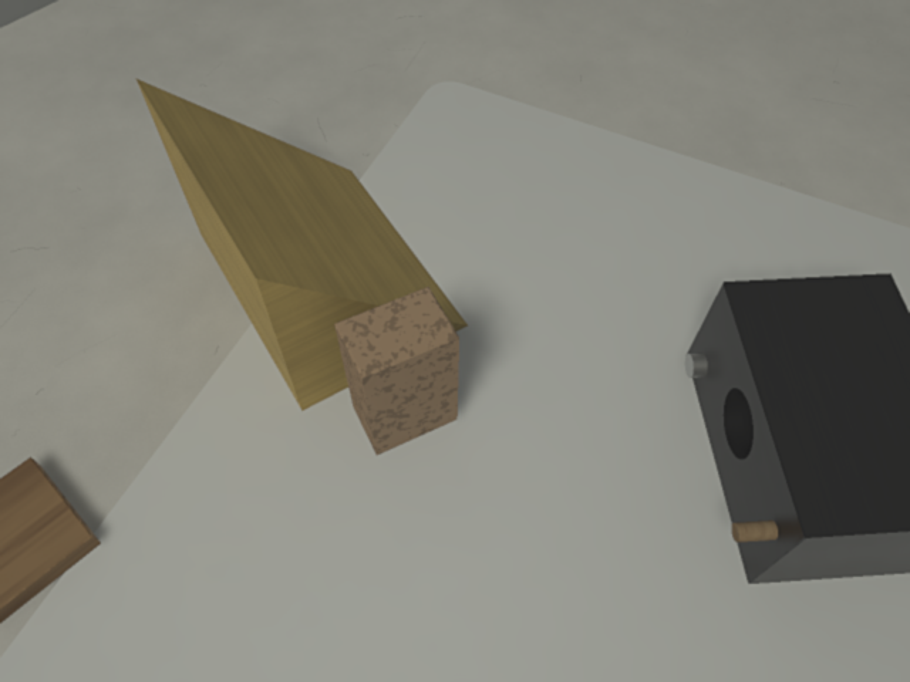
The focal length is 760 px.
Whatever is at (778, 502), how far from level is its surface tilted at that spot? 90 degrees.
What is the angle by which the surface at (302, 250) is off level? 48 degrees.
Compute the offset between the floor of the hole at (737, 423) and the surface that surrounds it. 8 mm.
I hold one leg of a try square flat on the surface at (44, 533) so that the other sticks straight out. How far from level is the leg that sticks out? 90 degrees.
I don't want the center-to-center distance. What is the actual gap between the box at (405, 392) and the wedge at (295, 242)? 11 mm.
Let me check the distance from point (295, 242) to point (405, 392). 77 mm.
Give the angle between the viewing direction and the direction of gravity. 32 degrees.
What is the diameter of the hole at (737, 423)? 30 mm.
